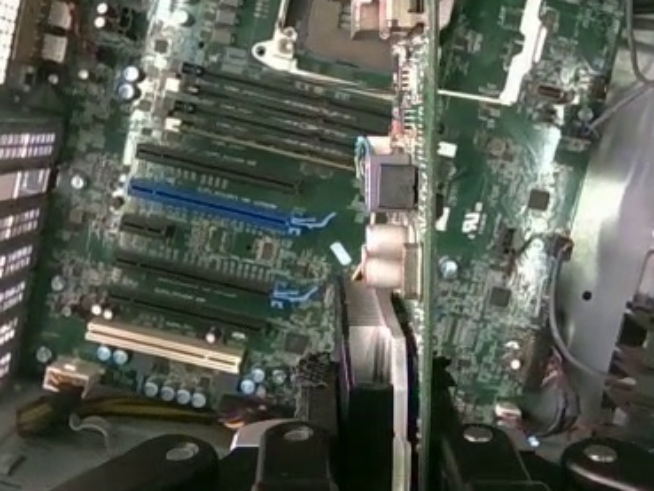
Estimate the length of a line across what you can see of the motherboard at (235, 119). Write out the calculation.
Physical size ≈ 30.1 cm
Endpoints: (41, 73), (577, 200)
Size in the image = sqrt((577 - 41)^2 + (200 - 73)^2) = 551 px
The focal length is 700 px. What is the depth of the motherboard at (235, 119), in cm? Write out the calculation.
Distance = focal length * physical size / size in the image = 700 * 30.1 / 551 = 38.2 cm
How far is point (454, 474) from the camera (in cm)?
10.0
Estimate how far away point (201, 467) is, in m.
0.097
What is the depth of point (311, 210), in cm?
38.7
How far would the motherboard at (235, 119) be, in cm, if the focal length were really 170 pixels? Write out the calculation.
Distance = focal length * physical size / size in the image = 170 * 30.1 / 551 = 9.3 cm
